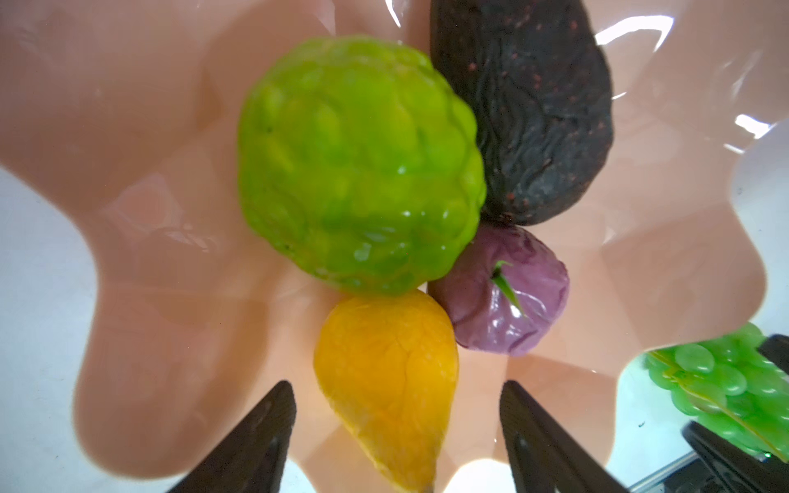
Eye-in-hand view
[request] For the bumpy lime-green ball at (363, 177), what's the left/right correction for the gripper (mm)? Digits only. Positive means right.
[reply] -6
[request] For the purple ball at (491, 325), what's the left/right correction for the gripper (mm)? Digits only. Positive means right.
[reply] 36
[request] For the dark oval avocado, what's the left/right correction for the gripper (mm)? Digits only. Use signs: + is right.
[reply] 35
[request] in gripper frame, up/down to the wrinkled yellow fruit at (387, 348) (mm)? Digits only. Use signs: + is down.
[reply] -21
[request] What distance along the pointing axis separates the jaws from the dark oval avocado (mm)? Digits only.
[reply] 30
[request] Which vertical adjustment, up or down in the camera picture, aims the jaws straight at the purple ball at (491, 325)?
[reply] up
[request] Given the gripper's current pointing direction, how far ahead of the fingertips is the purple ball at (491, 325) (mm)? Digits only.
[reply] 15
